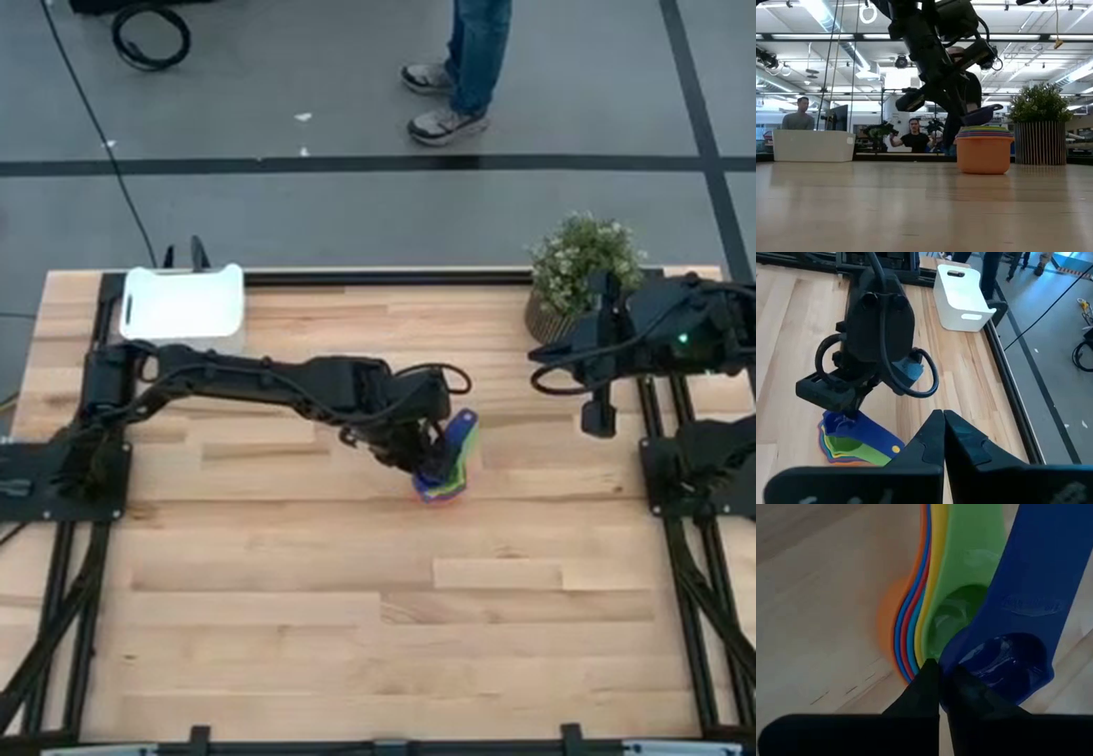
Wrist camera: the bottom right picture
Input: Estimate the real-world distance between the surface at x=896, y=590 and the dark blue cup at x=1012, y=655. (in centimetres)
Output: About 9.7 cm.
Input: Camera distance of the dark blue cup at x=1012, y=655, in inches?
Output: About 4.3 in.
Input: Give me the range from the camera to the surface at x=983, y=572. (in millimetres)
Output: About 120 mm.
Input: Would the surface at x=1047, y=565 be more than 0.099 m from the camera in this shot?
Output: No.
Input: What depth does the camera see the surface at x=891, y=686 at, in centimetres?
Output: About 18.4 cm.
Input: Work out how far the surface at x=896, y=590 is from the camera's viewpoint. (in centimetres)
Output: About 17.0 cm.
